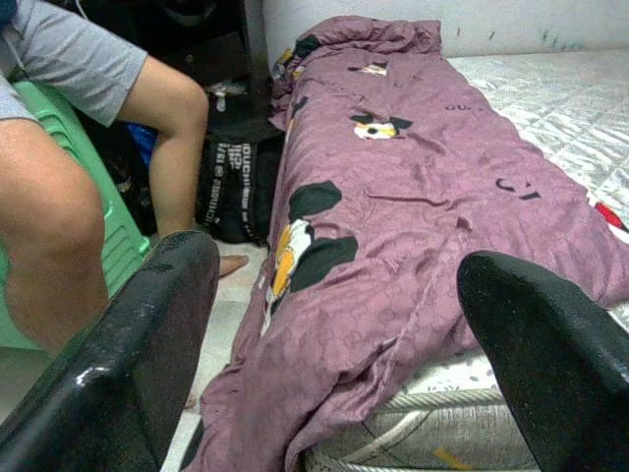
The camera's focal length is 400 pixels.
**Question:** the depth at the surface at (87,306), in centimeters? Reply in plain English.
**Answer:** The surface at (87,306) appears at a camera distance of 57.1 cm.

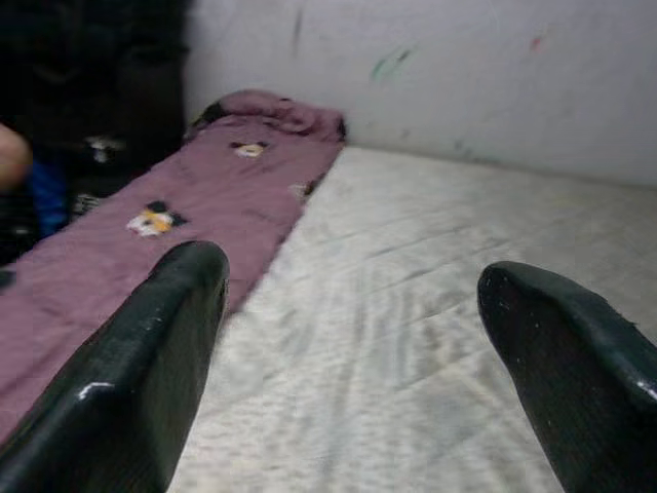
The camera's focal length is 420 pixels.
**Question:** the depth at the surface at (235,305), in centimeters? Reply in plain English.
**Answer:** The surface at (235,305) appears at a camera distance of 67.6 cm.

